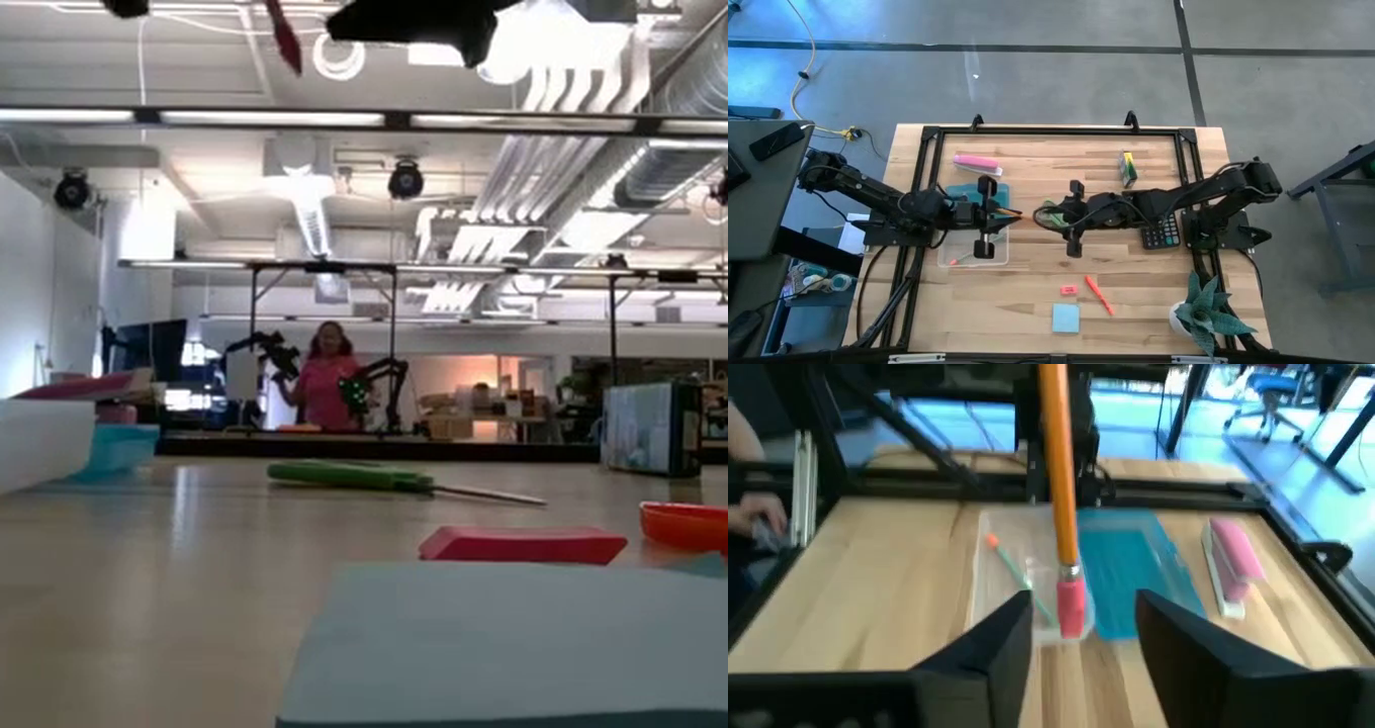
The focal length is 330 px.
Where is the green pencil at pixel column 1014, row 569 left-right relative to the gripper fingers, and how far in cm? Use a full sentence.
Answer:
The lateral offset of the green pencil at pixel column 1014, row 569 from the gripper fingertips is 6.7 cm left.
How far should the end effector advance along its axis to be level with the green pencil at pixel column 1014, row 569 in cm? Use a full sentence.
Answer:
The remaining forward travel before the fingers are even with the green pencil at pixel column 1014, row 569 is 31.4 cm.
